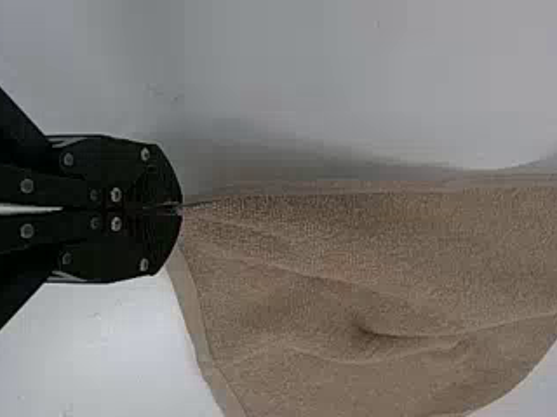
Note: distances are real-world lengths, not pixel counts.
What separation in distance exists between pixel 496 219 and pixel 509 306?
0.075 metres

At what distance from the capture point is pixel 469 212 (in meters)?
0.265

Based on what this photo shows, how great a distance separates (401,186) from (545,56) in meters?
0.124

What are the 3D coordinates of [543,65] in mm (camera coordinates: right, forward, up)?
(173, 232, 94)

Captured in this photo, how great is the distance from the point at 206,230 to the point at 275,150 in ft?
0.218

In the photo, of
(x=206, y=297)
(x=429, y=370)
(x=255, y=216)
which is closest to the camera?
(x=255, y=216)

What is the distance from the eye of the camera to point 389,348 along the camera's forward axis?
1.005ft

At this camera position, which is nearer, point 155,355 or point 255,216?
point 255,216

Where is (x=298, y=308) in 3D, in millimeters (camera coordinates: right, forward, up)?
(15, 286, -76)

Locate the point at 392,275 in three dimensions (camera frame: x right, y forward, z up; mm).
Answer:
(83, 270, -49)

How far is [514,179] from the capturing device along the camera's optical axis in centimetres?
26.1

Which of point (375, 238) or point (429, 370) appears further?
point (429, 370)

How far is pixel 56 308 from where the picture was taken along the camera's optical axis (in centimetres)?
25.6

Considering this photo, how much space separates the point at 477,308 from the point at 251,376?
189 mm

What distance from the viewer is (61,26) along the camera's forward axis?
0.194 m

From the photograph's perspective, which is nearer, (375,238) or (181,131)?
(181,131)

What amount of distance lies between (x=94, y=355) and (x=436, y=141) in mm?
278

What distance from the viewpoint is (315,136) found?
233 mm

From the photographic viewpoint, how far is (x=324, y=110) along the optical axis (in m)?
0.227

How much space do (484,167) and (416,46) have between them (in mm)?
102

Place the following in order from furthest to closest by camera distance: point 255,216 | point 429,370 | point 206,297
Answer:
point 429,370, point 206,297, point 255,216

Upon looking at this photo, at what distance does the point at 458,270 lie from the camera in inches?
10.82

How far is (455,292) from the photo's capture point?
0.277m
